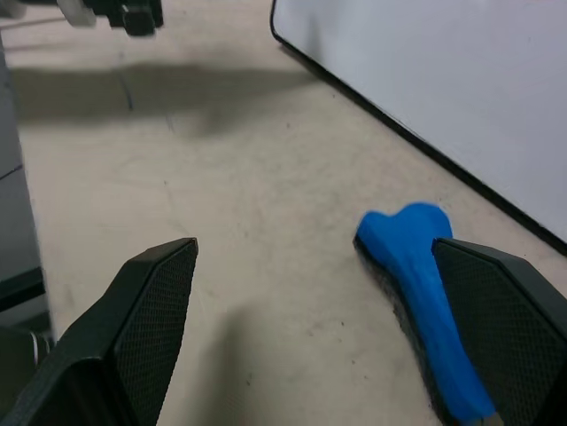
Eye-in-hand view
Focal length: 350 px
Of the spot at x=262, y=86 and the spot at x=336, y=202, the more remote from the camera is the spot at x=262, y=86.
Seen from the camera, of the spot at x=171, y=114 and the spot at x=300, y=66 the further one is the spot at x=300, y=66.
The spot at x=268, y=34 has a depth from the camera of 297 mm.
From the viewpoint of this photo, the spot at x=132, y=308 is 64 mm away.
